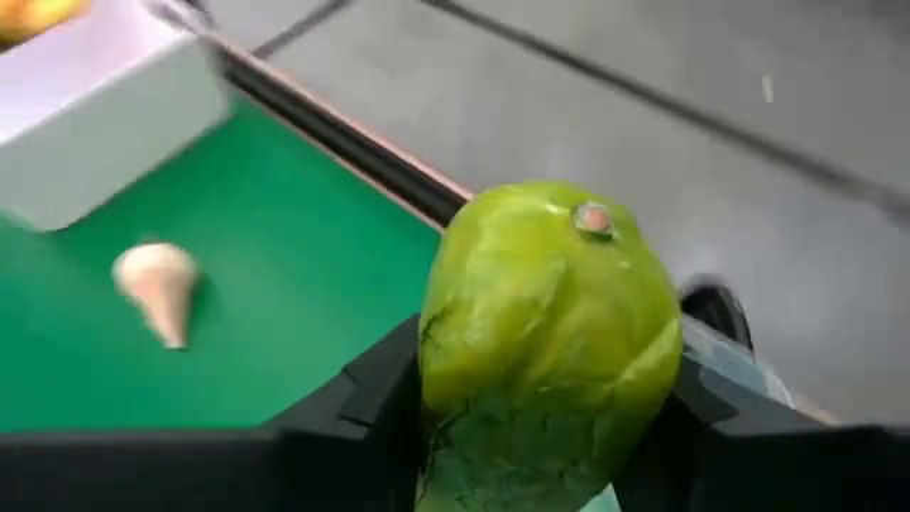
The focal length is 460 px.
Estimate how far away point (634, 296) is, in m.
0.067
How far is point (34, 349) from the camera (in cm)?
30.2
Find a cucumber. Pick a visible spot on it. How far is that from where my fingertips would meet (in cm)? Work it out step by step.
Where the fingertips would meet: pixel (498, 332), depth ≈ 10.9 cm
Cucumber: pixel (548, 349), depth ≈ 6.5 cm
Forward = object depth − fingertip depth = 6.5 − 10.9 = -4.4 cm
Right of the fingertips ≈ 0.3 cm
Down from the fingertips ≈ -0.5 cm
Straight-line distance = √(forward² + right² + down²) = √((-4.4)² + 0.3² + (-0.5)²) = 4.4 cm
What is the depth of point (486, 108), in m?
1.542
